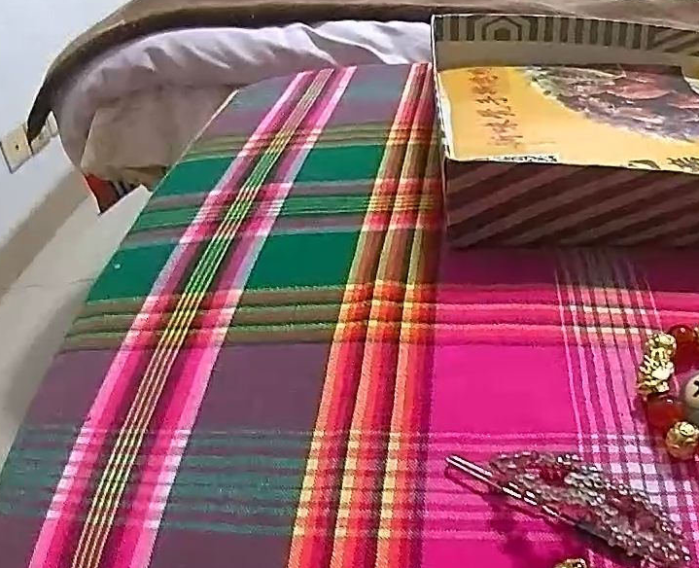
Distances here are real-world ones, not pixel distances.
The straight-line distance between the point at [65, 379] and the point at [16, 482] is 41 mm.
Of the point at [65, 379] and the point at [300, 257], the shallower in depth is the point at [65, 379].
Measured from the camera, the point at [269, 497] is 141 mm away.
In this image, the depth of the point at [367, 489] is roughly 139 mm.
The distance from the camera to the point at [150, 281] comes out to 227 mm.
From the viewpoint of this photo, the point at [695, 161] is 247 mm away.
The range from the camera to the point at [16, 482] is 160 mm.
